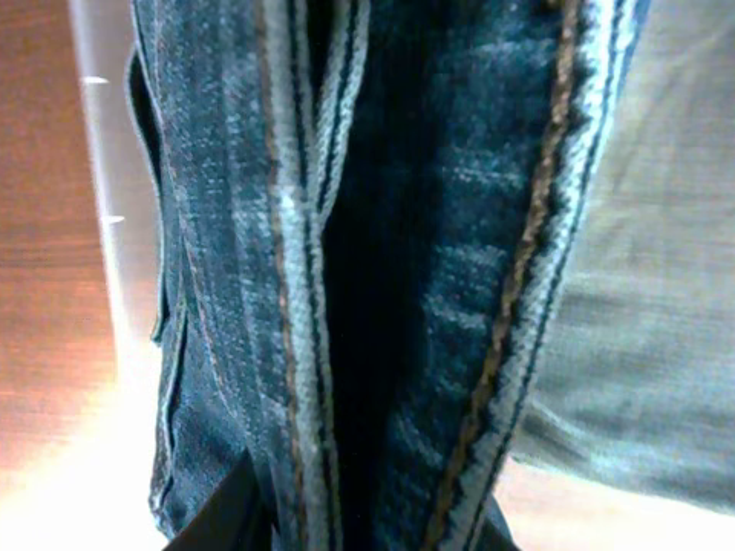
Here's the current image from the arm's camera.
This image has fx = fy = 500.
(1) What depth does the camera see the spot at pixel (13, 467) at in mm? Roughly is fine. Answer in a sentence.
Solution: The camera is 419 millimeters from the spot at pixel (13, 467).
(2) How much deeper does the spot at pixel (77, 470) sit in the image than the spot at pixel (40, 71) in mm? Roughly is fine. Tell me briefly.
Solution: Around 62 millimeters, I think.
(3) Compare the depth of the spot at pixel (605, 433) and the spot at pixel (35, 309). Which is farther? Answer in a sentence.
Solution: The spot at pixel (35, 309) is the more distant one.
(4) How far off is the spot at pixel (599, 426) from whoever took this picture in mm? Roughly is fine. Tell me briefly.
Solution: Around 190 millimeters.
